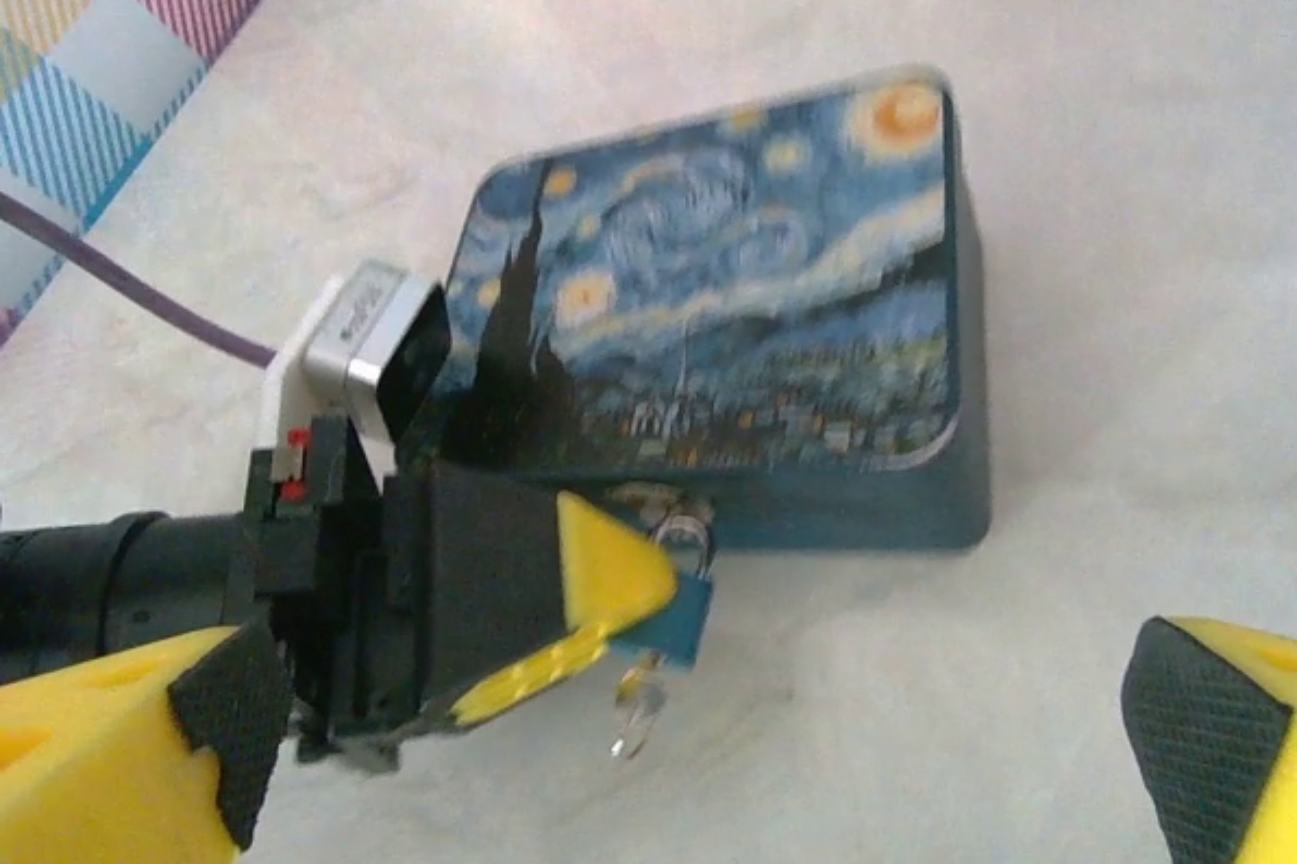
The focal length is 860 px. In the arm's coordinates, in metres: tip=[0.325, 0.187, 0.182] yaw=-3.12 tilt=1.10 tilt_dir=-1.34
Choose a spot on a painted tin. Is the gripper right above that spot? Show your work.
Painted tin: at (740, 303)
Going straight down, the gripper lands at: (955, 818)
Offset right in the image ≈ -0.025 m
Offset up in the image ≈ 0.124 m
Image right, in the arm's axes = (cos(yaw), sin(yaw)) = (cos(-3.12), sin(-3.12)) = (-1.000, -0.022)
Image up, in the arm's axes = (-sin(yaw), cos(yaw)) = (0.022, -1.000)
Move = offset right · image right + offset up · image up = -0.025 · (-1.000, -0.022) + 0.124 · (0.022, -1.000) = (0.028, -0.123) m
New position = tip + move = (0.325, 0.187) + (0.028, -0.123) = (0.353, 0.064) m
Distance to move = √(0.028² + (-0.123)²) = 0.126 m
Lined up (within 0.02 m)? 0.126 ≥ 0.02, so no
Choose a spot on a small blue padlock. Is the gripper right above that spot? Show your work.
Small blue padlock: at (690, 621)
Going straight down, the gripper lands at: (955, 818)
Offset right in the image ≈ -0.054 m
Offset up in the image ≈ 0.045 m
Image right, in the arm's axes = (cos(yaw), sin(yaw)) = (cos(-3.12), sin(-3.12)) = (-1.000, -0.022)
Image up, in the arm's axes = (-sin(yaw), cos(yaw)) = (0.022, -1.000)
Move = offset right · image right + offset up · image up = -0.054 · (-1.000, -0.022) + 0.045 · (0.022, -1.000) = (0.055, -0.044) m
New position = tip + move = (0.325, 0.187) + (0.055, -0.044) = (0.380, 0.143) m
Distance to move = √(0.055² + (-0.044)²) = 0.070 m
Lined up (within 0.02 m)? 0.070 ≥ 0.02, so no
